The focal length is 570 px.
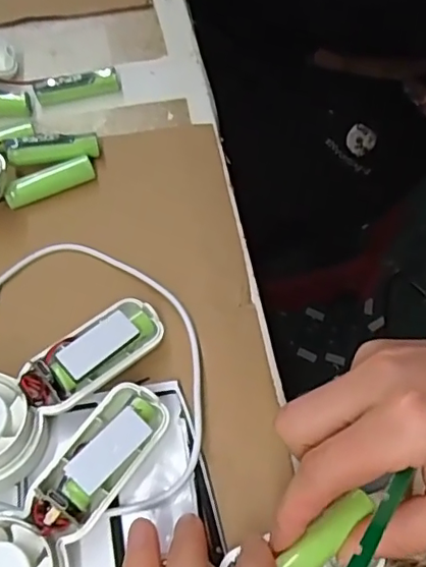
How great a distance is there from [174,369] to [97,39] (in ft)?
0.782

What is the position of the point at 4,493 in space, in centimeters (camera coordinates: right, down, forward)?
(-8.9, 9.0, 24.7)

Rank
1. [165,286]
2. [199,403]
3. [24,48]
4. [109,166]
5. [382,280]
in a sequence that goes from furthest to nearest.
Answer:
[382,280]
[24,48]
[109,166]
[165,286]
[199,403]

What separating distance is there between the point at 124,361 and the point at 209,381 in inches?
1.70

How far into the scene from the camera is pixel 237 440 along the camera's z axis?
0.891ft

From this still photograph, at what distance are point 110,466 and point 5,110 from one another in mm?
230

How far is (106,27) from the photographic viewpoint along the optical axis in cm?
38.8

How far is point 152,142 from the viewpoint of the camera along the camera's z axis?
1.138 ft

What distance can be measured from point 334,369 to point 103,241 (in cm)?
78.7

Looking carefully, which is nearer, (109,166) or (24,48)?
(109,166)

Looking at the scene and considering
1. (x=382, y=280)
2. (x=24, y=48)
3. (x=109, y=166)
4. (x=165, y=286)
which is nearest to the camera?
(x=165, y=286)

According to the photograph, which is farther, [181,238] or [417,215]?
[417,215]

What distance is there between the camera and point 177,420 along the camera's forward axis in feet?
0.881

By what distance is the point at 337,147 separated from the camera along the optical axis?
1.769 feet

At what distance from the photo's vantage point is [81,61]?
0.379 meters

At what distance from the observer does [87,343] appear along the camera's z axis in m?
0.258

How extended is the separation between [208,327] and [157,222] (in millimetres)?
72

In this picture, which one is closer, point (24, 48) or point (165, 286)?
point (165, 286)

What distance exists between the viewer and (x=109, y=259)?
307mm

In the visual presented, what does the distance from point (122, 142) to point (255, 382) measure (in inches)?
6.51

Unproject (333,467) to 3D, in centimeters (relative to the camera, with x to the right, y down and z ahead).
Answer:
(4.3, 6.6, 20.6)

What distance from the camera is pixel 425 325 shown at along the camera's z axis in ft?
3.496

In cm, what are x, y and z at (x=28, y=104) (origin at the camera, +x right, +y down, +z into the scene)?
(-11.2, -10.9, 35.0)
